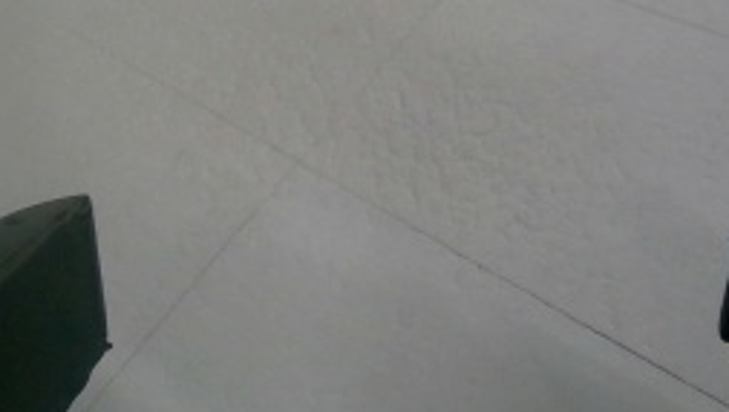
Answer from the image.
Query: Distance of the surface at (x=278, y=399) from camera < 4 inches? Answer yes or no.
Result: No.
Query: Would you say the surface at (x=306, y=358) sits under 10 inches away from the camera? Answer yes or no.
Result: Yes.
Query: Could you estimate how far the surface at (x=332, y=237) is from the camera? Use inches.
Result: Around 6.2 inches.
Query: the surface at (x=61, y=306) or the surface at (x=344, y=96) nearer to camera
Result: The surface at (x=61, y=306).
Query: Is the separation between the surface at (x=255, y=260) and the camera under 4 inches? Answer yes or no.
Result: No.
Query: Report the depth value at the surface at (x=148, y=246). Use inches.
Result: Around 6.3 inches.
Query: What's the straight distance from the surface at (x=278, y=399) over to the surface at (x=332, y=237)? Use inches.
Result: Around 1.6 inches.
